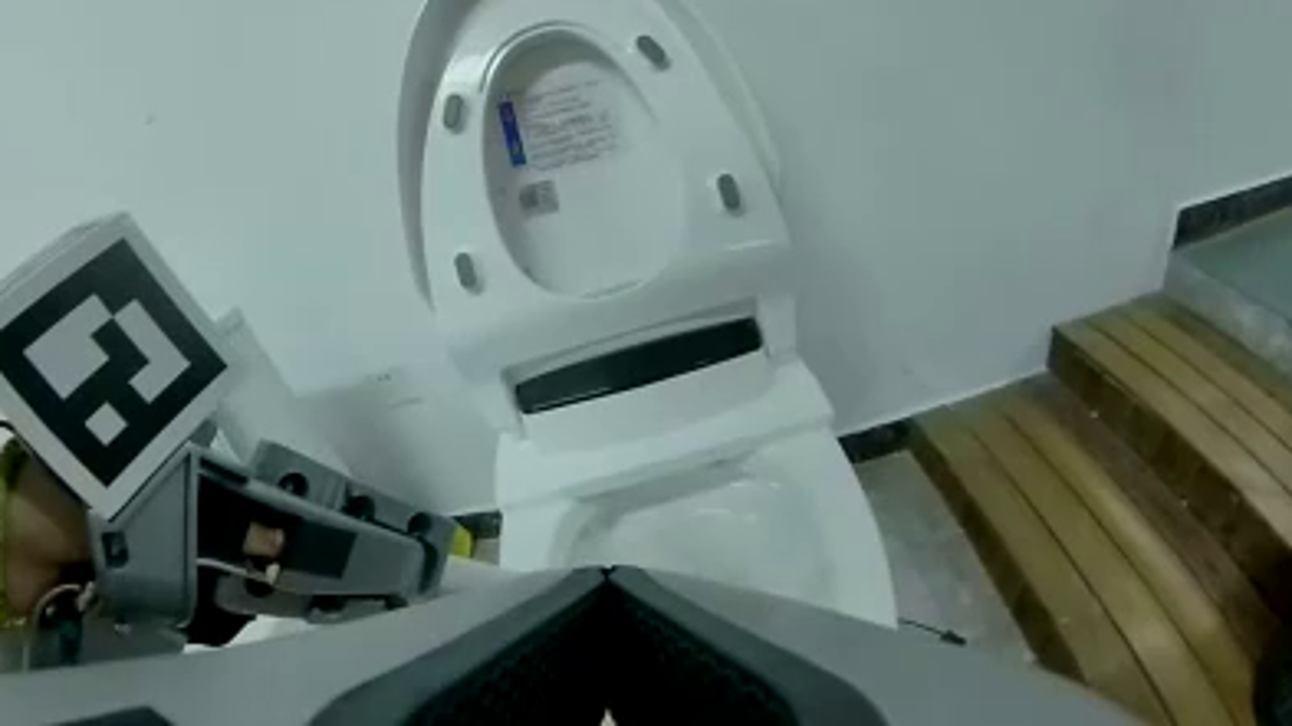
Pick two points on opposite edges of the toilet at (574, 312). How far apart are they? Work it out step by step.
Physical size ≈ 39.0 cm
Endpoints: (447, 348), (789, 253)
Size in pixels = √((789 − 447)² + (348 − 253)²) = 355 px
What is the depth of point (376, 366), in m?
0.844
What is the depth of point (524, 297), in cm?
52.8
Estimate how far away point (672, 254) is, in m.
0.523
